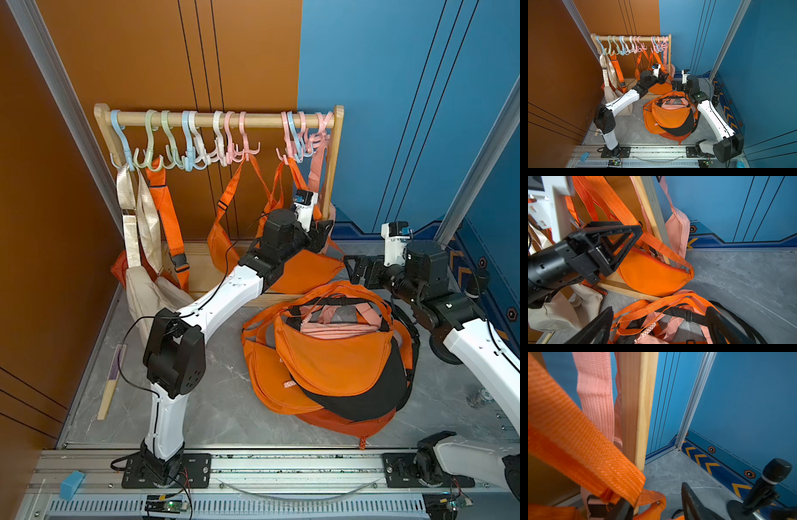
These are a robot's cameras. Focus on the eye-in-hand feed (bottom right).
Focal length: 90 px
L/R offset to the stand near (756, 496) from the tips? Right by 33.9cm
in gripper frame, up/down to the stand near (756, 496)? Down by 24.1cm
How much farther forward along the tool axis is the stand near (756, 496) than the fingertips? 14.0cm
